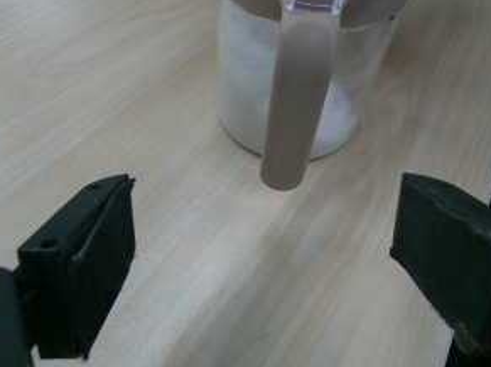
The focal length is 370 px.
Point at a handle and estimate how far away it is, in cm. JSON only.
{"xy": [311, 4], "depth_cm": 11.1}
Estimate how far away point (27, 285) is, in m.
0.066
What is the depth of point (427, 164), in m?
0.194
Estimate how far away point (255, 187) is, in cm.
18.0
